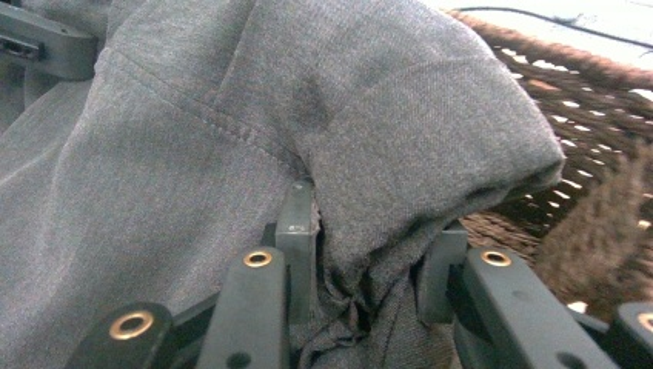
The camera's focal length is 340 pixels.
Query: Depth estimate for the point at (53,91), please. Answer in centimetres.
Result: 16.8 centimetres.
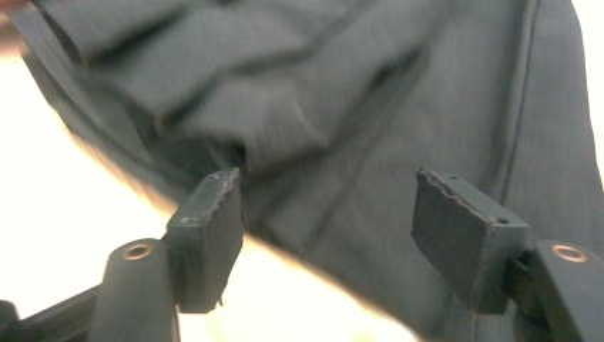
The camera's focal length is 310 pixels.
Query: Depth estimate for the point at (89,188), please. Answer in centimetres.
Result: 18.3 centimetres.
